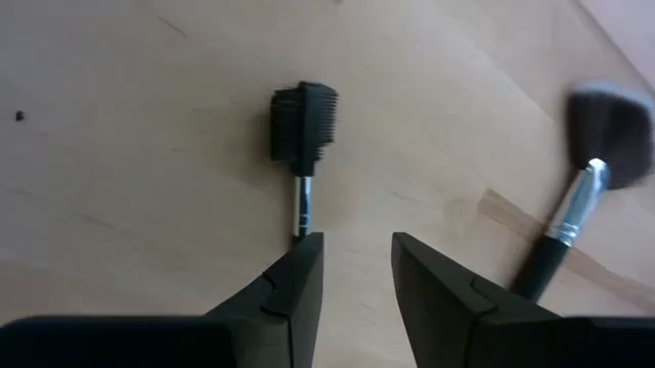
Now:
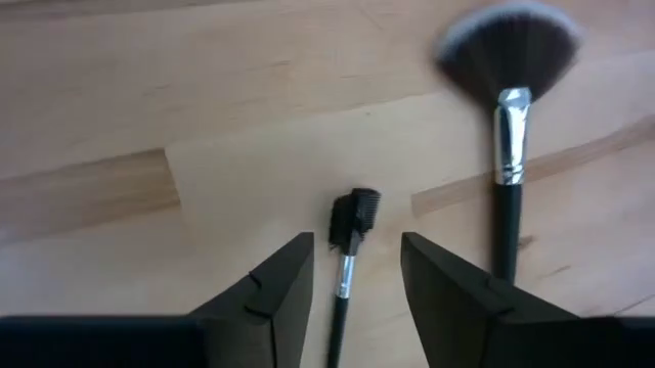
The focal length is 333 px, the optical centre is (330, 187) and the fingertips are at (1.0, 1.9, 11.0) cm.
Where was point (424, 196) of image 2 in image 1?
[494, 198]
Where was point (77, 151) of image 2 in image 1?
out of view
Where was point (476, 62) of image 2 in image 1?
[589, 121]
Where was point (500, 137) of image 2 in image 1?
[572, 198]
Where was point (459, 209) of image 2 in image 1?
[507, 234]
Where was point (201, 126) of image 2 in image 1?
out of view
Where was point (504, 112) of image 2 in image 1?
[590, 176]
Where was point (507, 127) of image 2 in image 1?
[586, 191]
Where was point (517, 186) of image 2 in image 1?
[563, 250]
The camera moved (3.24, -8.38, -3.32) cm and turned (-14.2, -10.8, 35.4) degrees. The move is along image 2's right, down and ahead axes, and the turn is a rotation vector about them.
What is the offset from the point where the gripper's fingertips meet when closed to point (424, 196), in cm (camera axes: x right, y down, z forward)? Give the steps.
In image 1: (494, 198)
Lens distortion: small
Without the rotation = (494, 198) rotated by (14.2, 10.8, -35.4) degrees = (534, -23)
Parallax in y = -23 - 196 = -219 px
Pixels from centre = -23 - 187 = -210 px
Depth = (focal length · move down - pixels from centre · move ahead) / parallax = (333 · (-8.38) - (-210) · (-3.32)) / (-219) = (-2790.54 - 697.2) / (-219) = -3487.74 / (-219) = 15.9 cm
Right of the camera = (x - centre x) · depth / focal length = (424 - 330) · 15.9 / 333 = 4.5 cm
Down from the camera = (y - centre y) · depth / focal length = (196 - 187) · 15.9 / 333 = 0.4 cm
Offset = (right, down, depth) - fingertips = (4.5, 0.4, 15.9) - (1.0, 1.9, 11.0) = (3.5, -1.5, 4.9) cm
Between the fingers? no
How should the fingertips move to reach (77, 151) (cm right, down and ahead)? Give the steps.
In image 1: out of view, so can't triangulate
Estimated depth ≈ 10.9 cm
Right of the camera = (x - centre x) · depth / focal length = (77 - 330) · 10.9 / 333 = -8.3 cm
Down from the camera = (y - centre y) · depth / focal length = (151 - 187) · 10.9 / 333 = -1.2 cm
Offset = (right, down, depth) - fingertips = (-8.3, -1.2, 10.9) - (1.0, 1.9, 11.0) = (-9.3, -3.1, -0.1) cm
Between the fingers? no
